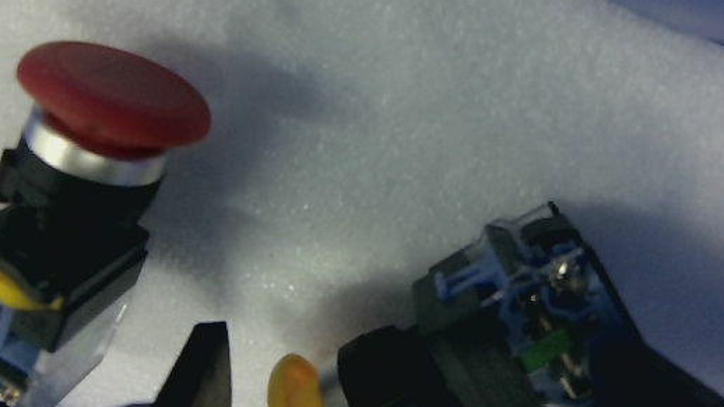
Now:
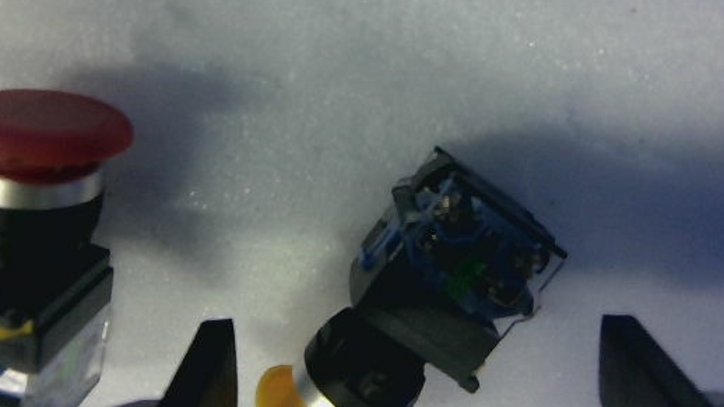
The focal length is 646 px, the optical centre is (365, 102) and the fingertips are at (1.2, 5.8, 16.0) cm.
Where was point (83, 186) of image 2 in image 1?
[146, 168]
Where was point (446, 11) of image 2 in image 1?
[564, 74]
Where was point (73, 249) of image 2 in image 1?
[118, 229]
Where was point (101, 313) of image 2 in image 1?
[123, 296]
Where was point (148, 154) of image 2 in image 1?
[215, 144]
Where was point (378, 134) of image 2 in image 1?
[457, 183]
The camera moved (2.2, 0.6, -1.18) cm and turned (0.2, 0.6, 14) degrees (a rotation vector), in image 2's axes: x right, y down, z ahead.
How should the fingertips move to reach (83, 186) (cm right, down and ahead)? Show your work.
Match in image 1: (146, 168)
Lens distortion: small
Without the rotation = (146, 168) rotated by (-0.2, -0.6, -14) degrees = (161, 223)
Disparity in x = 161 − 83 = 78 px
Pixels from centre = 161 − 365 = -204 px
Depth = (focal length × move right − pixels from centre × move ahead) / disparity = (646 × 2.2 − (-204) × (-1.18)) / 78 = (1421.2 − 240.72) / 78 = 1180.48 / 78 = 15.1 cm
Right of the camera = (x − centre x) × depth / focal length = (83 − 365) × 15.1 / 646 = -6.6 cm
Down from the camera = (y − centre y) × depth / focal length = (186 − 102) × 15.1 / 646 = 2.0 cm
From the fingertips = (right, down, depth) − fingertips = (-6.6, 2.0, 15.1) − (1.2, 5.8, 16.0) = (-7.8, -3.8, -0.9) cm
Is that point where the fingertips would close? no
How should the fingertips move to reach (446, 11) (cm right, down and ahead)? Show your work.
Match in image 1: (564, 74)
Lens distortion: small
Without the rotation = (564, 74) rotated by (-0.2, -0.6, -14) degrees = (544, 30)
Disparity in x = 544 − 446 = 98 px
Pixels from centre = 544 − 365 = 179 px
Depth = (focal length × move right − pixels from centre × move ahead) / disparity = (646 × 2.2 − 179 × (-1.18)) / 98 = (1421.2 − (-211.22)) / 98 = 1632.42 / 98 = 16.7 cm
Right of the camera = (x − centre x) × depth / focal length = (446 − 365) × 16.7 / 646 = 2.1 cm
Down from the camera = (y − centre y) × depth / focal length = (11 − 102) × 16.7 / 646 = -2.4 cm
From the fingertips = (right, down, depth) − fingertips = (2.1, -2.4, 16.7) − (1.2, 5.8, 16.0) = (0.9, -8.2, 0.7) cm
Is that point where the fingertips would close? no
